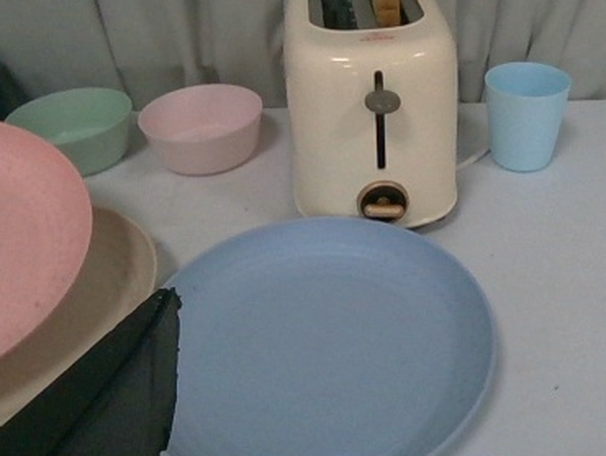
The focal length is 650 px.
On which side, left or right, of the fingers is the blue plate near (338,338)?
left
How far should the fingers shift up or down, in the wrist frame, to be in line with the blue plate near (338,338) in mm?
down 257 mm
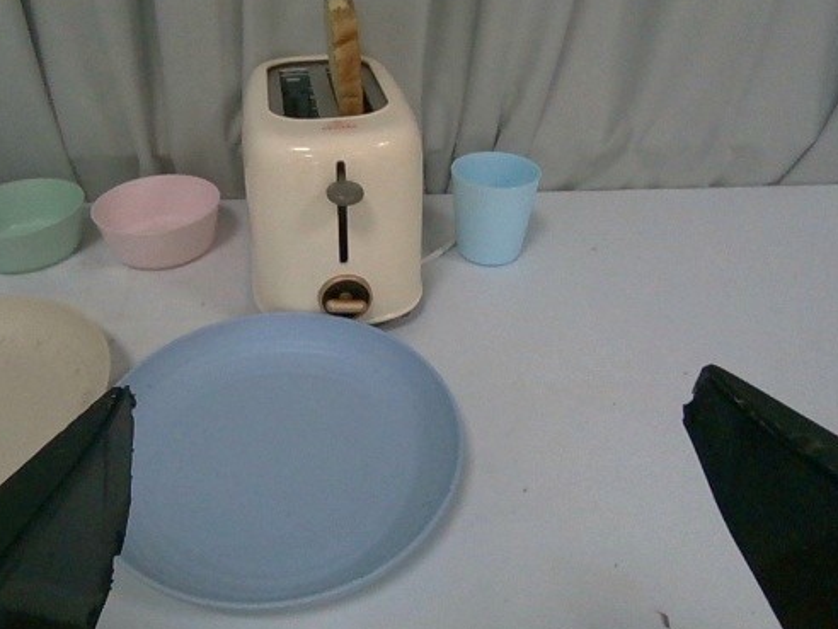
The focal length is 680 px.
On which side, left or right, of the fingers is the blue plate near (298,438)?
left
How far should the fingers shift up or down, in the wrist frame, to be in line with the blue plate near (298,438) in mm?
down 257 mm
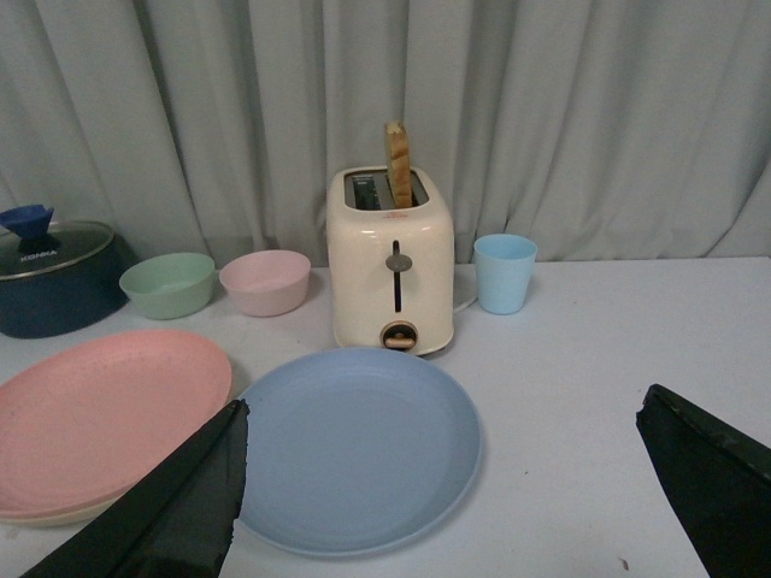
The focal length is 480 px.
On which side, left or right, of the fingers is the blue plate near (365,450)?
left
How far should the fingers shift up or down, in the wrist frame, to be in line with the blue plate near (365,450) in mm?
down 259 mm
